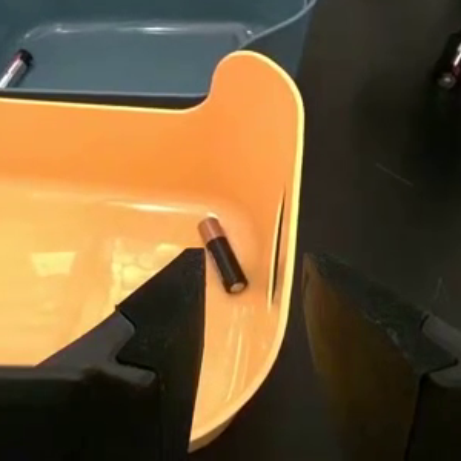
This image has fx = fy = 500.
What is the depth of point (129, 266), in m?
0.31
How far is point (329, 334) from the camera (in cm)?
8.7
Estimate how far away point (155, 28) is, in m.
0.50
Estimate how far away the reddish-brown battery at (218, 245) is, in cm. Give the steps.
True size ~ 5.2 cm
Endpoints: (205, 218), (240, 292)
Size in pixels = sqrt((240 - 205)**2 + (292 - 218)**2) = 82 px
Distance from the camera = focal length * true size / size in pixels = 500 * 5.2 / 82 = 31.7 cm
